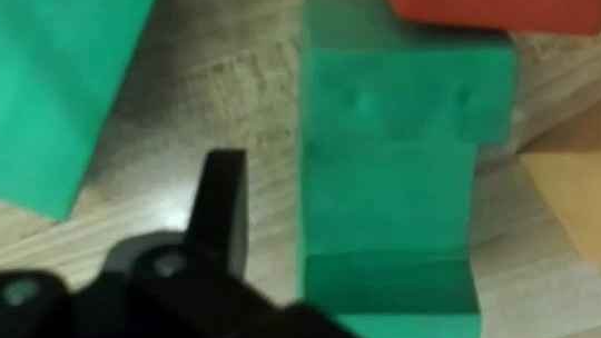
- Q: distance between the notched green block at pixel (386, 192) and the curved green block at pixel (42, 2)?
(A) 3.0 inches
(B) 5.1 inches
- A
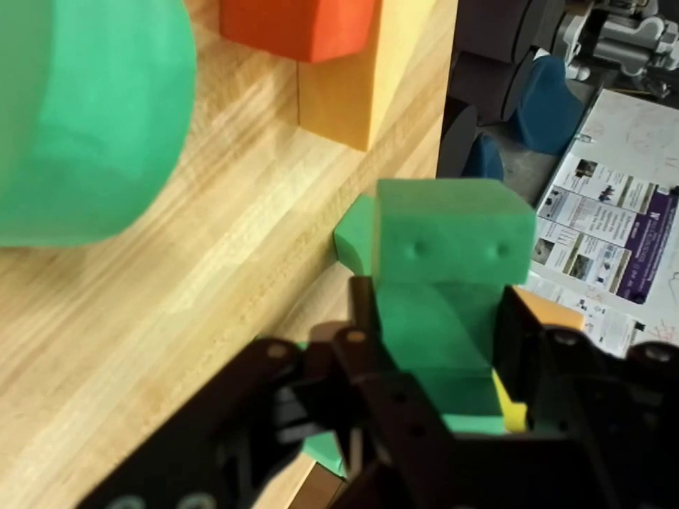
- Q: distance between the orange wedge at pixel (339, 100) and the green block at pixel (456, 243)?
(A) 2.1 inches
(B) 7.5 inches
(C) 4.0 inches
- C
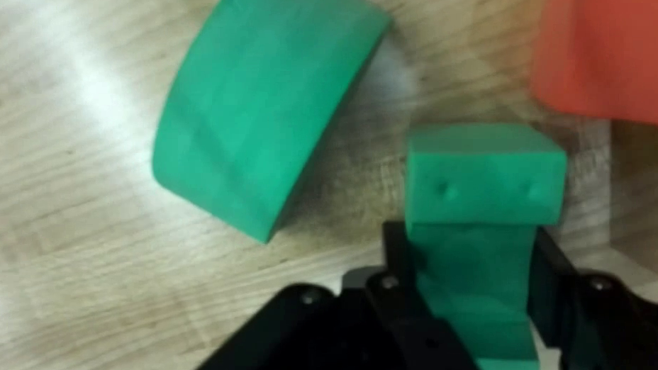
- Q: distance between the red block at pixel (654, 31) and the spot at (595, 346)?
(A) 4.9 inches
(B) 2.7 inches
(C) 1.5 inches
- B
